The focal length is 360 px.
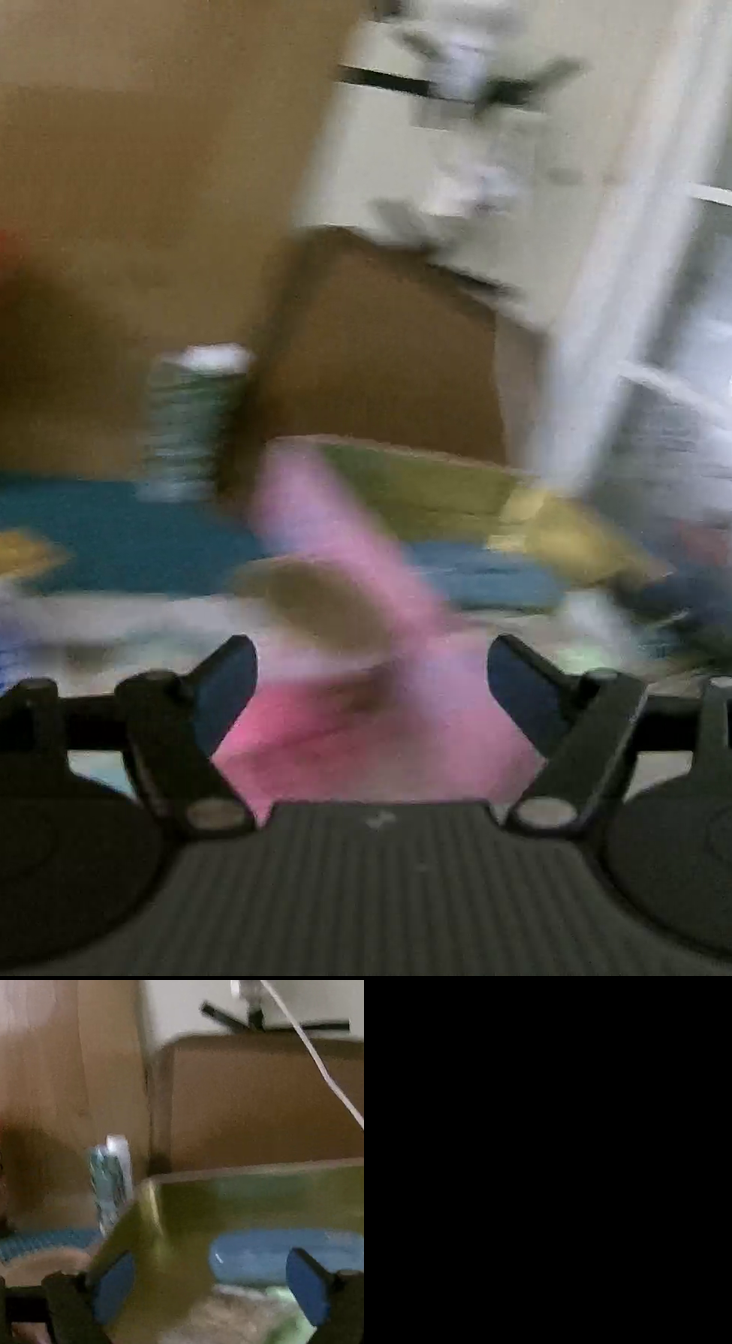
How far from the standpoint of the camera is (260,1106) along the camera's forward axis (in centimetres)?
47.3

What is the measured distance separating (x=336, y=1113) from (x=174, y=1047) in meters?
0.24

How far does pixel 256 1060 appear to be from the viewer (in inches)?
18.39

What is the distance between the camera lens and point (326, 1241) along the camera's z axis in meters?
0.31

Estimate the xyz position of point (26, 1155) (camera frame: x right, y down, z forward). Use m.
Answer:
(-0.250, -0.010, 0.549)

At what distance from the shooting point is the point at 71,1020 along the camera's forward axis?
0.49 meters

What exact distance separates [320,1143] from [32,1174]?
0.44m

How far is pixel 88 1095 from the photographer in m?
0.52

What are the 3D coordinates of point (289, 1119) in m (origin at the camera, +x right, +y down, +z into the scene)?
(0.142, -0.057, 0.467)

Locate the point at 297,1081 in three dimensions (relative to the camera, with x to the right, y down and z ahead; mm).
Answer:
(152, -107, 459)

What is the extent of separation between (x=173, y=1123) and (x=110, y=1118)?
0.10m

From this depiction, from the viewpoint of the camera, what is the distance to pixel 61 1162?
54.4 centimetres

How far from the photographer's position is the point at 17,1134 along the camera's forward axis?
545 millimetres

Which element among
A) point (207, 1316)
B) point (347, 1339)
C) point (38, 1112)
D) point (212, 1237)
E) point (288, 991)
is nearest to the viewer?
point (347, 1339)

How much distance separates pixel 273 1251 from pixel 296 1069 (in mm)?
259

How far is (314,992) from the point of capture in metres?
0.47

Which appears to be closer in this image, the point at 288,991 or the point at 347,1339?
the point at 347,1339

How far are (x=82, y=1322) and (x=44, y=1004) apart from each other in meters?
0.54

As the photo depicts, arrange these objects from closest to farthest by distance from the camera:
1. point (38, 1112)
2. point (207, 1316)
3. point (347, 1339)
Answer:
point (347, 1339)
point (207, 1316)
point (38, 1112)

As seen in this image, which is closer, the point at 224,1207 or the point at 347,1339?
the point at 347,1339

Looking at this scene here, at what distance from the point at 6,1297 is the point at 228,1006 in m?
0.49

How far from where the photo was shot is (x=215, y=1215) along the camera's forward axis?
0.43 m
